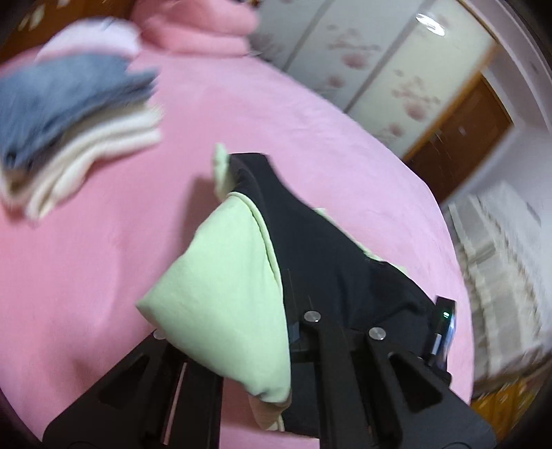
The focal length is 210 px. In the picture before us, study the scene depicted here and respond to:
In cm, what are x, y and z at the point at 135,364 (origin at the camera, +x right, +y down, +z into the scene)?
(-4.8, 4.9, 5.0)

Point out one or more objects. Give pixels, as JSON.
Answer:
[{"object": "pink bedspread", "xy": [103, 276]}, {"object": "folded pink quilt", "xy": [206, 27]}]

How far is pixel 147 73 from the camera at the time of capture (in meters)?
0.221

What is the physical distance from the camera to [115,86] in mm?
181

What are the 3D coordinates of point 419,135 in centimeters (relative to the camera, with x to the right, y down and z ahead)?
(172.0, -103.1, 189.8)

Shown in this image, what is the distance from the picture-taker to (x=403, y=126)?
1.905m

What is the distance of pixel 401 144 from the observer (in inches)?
81.01

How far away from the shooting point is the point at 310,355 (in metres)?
0.070

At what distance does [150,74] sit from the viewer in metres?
0.228

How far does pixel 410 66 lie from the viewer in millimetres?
1412

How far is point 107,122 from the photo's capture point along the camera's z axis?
0.206 metres
